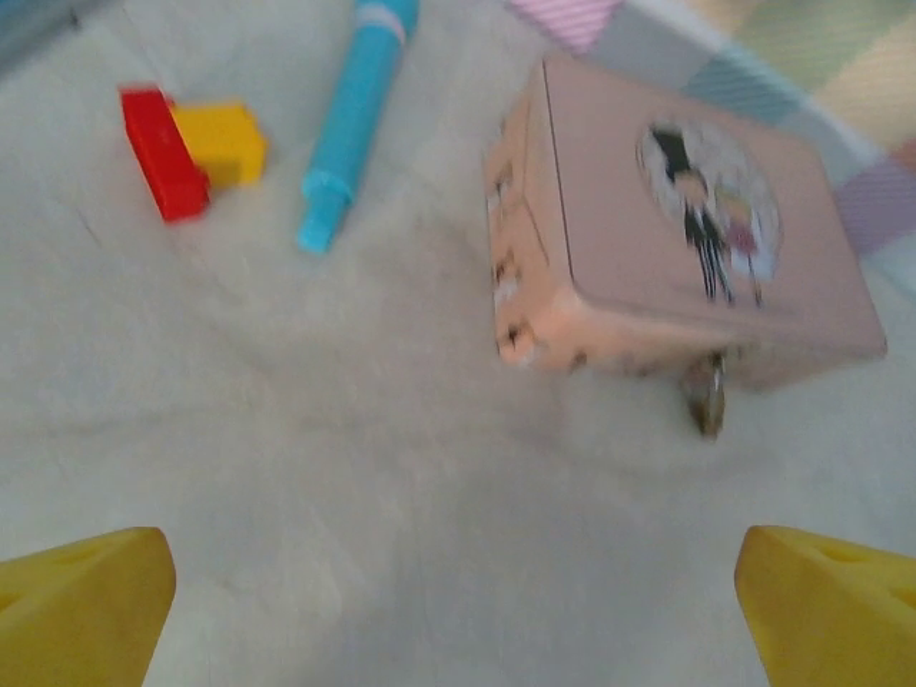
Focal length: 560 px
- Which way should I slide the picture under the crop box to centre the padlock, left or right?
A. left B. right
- A.
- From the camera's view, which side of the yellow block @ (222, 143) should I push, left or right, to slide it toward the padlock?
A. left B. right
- A.
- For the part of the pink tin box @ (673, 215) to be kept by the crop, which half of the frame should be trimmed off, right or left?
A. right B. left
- B.
